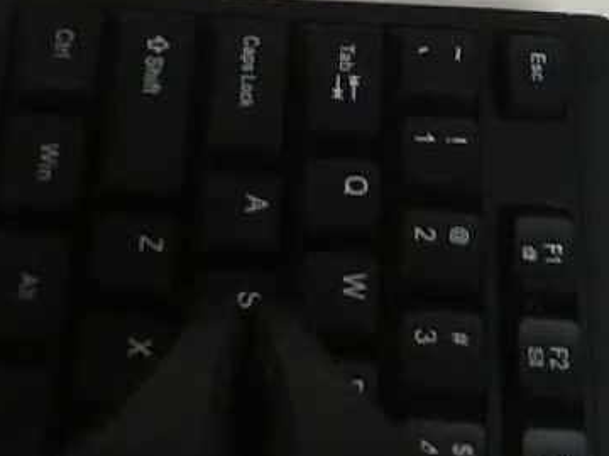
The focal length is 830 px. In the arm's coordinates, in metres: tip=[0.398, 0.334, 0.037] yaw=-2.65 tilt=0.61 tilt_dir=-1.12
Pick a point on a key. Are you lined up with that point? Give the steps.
Key: pixel (146, 151)
Spot straight below the gripper: (229, 392)
Gap right in the image ≈ -0.017 m
Gap up in the image ≈ 0.044 m
Image right, in the arm's axes = (cos(yaw), sin(yaw)) = (cos(-2.65), sin(-2.65)) = (-0.882, -0.472)
Image up, in the arm's axes = (-sin(yaw), cos(yaw)) = (0.472, -0.882)
Move = gap right × image right + gap up × image up = -0.017 × (-0.882, -0.472) + 0.044 × (0.472, -0.882) = (0.036, -0.031) m
Goal = tip + move = (0.398, 0.334) + (0.036, -0.031) = (0.434, 0.303) m
Distance to move = √(0.036² + (-0.031)²) = 0.048 m
Lined up (within 0.02 m)? 0.048 ≥ 0.02, so no
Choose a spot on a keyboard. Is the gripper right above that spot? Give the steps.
Keyboard: pixel (406, 171)
Spot straight below the gripper: (229, 392)
Gap right in the image ≈ 0.032 m
Gap up in the image ≈ 0.041 m
Image right, in the arm's axes = (cos(yaw), sin(yaw)) = (cos(-2.65), sin(-2.65)) = (-0.882, -0.472)
Image up, in the arm's axes = (-sin(yaw), cos(yaw)) = (0.472, -0.882)
Move = gap right × image right + gap up × image up = 0.032 × (-0.882, -0.472) + 0.041 × (0.472, -0.882) = (-0.009, -0.051) m
Goal = tip + move = (0.398, 0.334) + (-0.009, -0.051) = (0.389, 0.283) m
Distance to move = √((-0.009)² + (-0.051)²) = 0.052 m
Lined up (within 0.02 m)? 0.052 ≥ 0.02, so no
